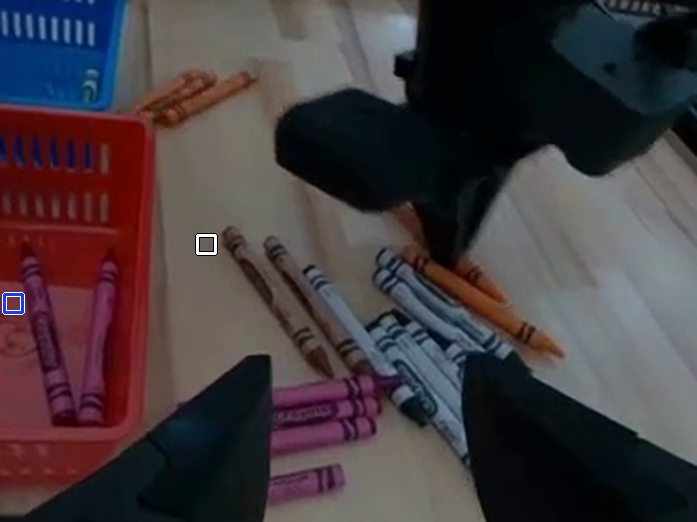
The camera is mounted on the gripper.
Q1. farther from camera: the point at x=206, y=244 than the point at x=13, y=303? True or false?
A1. True

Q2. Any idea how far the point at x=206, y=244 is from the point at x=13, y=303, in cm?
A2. Approx. 9.0 centimeters

